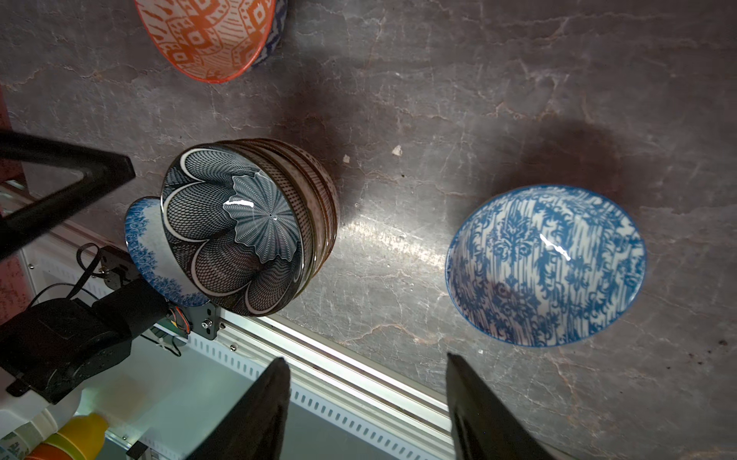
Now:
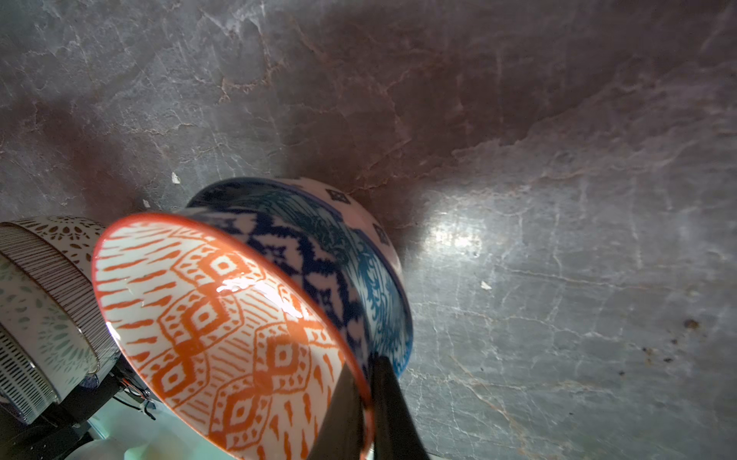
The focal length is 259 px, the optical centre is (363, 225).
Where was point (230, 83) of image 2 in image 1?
[506, 107]
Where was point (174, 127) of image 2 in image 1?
[429, 115]
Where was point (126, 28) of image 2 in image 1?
[440, 36]
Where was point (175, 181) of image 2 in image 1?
[395, 152]
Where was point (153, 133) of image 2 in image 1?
[403, 112]
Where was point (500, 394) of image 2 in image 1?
[577, 372]
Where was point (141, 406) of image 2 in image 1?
[162, 341]
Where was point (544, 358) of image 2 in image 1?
[624, 350]
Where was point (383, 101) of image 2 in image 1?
[613, 162]
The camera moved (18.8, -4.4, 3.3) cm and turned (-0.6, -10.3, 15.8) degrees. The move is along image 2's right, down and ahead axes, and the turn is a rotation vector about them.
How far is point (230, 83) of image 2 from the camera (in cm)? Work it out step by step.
Match in image 1: (506, 107)
Lens distortion: small, but non-square pixels can throw off triangulation
Depth by eye ≈ 14.2 cm
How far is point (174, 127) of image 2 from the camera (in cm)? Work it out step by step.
Match in image 1: (429, 115)
Lens distortion: small, but non-square pixels can throw off triangulation
Depth by eye ≈ 16.7 cm
